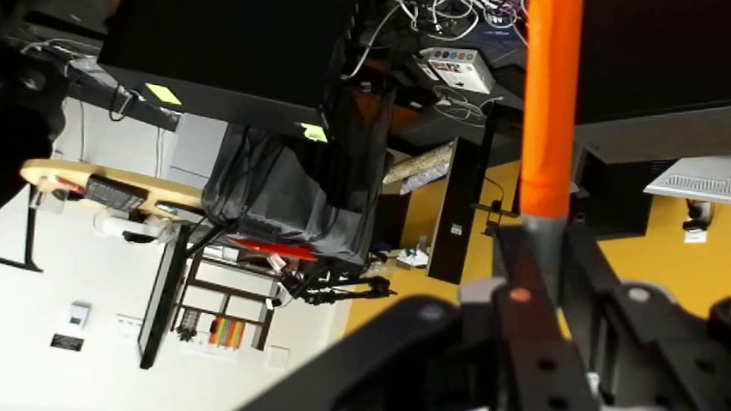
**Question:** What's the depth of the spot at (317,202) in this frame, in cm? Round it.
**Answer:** 178 centimeters.

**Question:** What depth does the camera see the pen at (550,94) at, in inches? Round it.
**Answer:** 6 inches.

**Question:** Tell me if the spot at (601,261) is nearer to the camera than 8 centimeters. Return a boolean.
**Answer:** False

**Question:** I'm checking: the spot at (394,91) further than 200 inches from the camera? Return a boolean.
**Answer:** False

